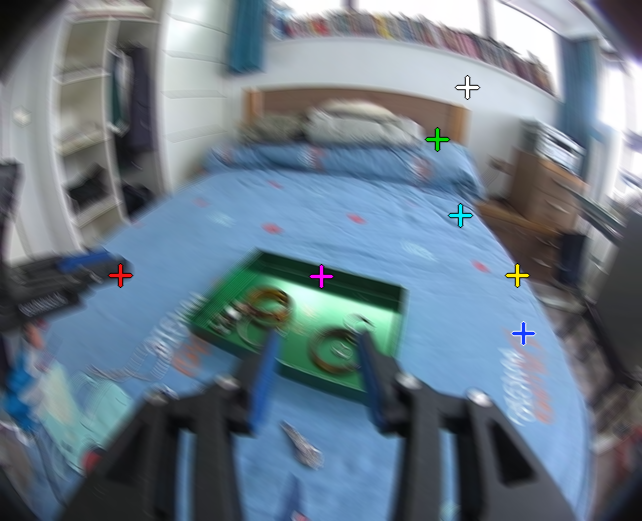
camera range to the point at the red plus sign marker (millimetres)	154
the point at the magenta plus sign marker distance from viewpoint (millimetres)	467
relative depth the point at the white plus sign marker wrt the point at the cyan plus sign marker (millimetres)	202
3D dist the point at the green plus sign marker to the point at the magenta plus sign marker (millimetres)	1335
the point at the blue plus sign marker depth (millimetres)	352
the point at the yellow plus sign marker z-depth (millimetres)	529
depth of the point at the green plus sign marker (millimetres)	1230
